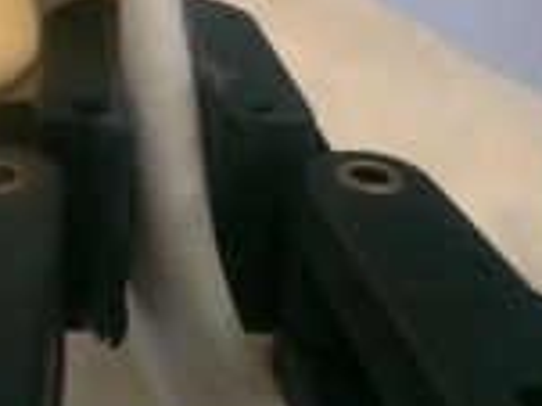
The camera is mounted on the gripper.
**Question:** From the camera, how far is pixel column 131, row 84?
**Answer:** 9.6 centimeters, roughly.

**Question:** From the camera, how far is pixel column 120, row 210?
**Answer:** 9.0 centimeters, roughly.

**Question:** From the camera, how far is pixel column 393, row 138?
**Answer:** 24.9 centimeters, roughly.

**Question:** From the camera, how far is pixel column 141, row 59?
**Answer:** 9.6 centimeters, roughly.

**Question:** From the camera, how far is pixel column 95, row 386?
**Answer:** 17.1 centimeters, roughly.

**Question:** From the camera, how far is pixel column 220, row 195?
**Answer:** 9.2 centimeters, roughly.

